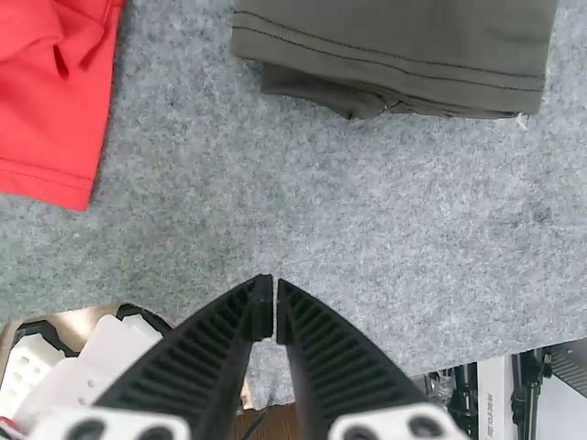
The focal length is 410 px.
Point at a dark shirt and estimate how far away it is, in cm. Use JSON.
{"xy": [395, 47], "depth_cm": 20.4}
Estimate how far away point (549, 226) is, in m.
0.275
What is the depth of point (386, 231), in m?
0.257
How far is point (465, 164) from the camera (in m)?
0.254
